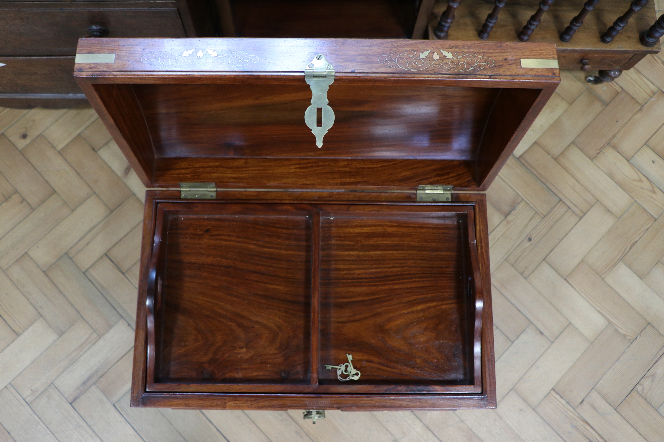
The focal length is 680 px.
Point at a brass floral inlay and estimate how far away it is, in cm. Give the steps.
Pixel: (199, 58)
Edge pixels: (141, 58), (258, 58)
Apparent span = 258 - 141 = 117 px
Physical span ≈ 15.7 cm
Depth = focal length × physical span / apparent span = 680 × 15.7 / 117 = 91.2 cm
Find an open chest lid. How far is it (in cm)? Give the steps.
Pixel: (317, 108)
Edge pixels: (91, 101), (539, 111)
Apparent span = √((539 - 91)² + (111 - 101)²) = 448 px
Physical span ≈ 70.3 cm
Depth = focal length × physical span / apparent span = 680 × 70.3 / 448 = 106.7 cm
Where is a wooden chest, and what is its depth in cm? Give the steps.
Pixel: (314, 214)
Edge pixels: (145, 224), (483, 204)
Apparent span = √((483 - 145)² + (224 - 204)²) = 339 px
Physical span ≈ 56.3 cm
Depth = focal length × physical span / apparent span = 680 × 56.3 / 339 = 112.9 cm
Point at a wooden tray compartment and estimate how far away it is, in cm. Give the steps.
Pixel: (313, 297)
Edge pixels: (149, 297), (481, 299)
Apparent span = √((481 - 149)² + (299 - 297)²) = 332 px
Physical span ≈ 55.9 cm
Depth = focal length × physical span / apparent span = 680 × 55.9 / 332 = 114.5 cm
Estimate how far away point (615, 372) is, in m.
1.347
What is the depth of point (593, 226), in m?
1.417
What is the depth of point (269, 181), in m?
1.149
